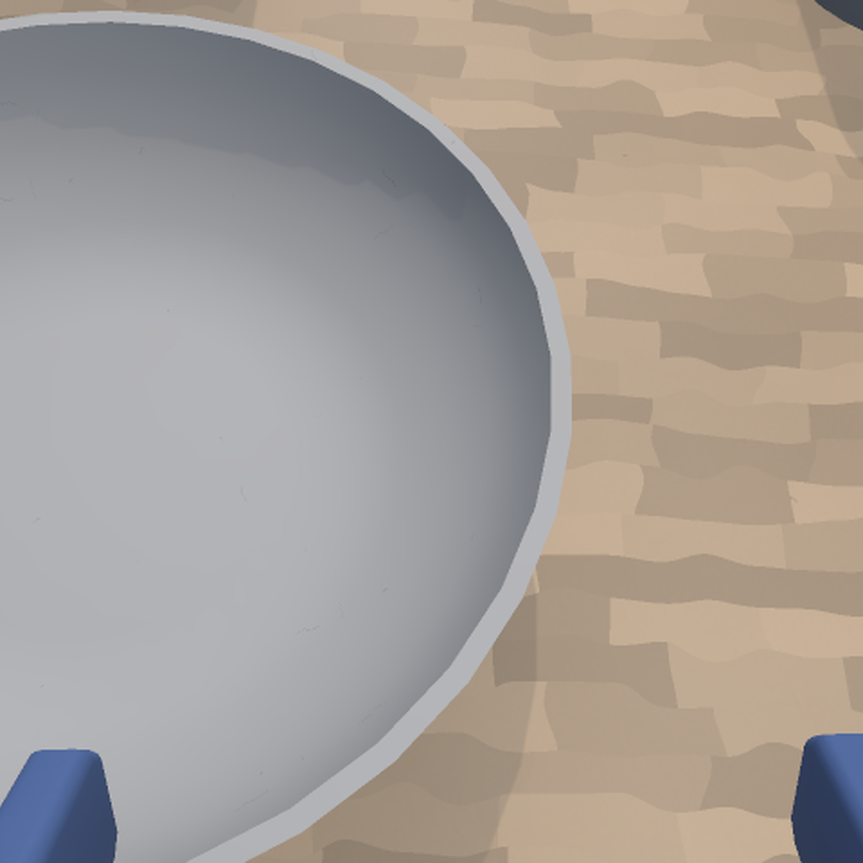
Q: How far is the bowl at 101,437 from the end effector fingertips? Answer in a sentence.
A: The Euclidean distance from the gripper fingertips to the bowl at 101,437 is 108 millimetres.
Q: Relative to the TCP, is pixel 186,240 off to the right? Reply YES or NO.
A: NO.
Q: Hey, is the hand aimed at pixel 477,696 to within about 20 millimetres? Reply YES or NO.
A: NO.
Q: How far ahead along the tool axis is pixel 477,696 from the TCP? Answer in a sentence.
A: The fingertips would draw even with pixel 477,696 after a forward move of 57 millimetres.
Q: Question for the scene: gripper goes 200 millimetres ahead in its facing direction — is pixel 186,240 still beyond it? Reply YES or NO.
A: NO.
